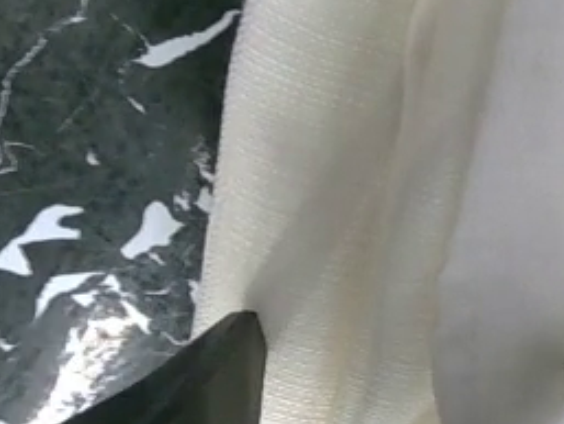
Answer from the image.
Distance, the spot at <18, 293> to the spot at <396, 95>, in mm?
Close to 89 mm.
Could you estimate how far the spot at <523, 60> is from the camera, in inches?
Close to 4.6 in.
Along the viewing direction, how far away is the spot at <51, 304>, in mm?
Somewhere near 180 mm.
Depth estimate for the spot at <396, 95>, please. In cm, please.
It's roughly 13.4 cm from the lens.
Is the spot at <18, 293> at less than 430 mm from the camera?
Yes.
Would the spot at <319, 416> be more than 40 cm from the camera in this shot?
No.
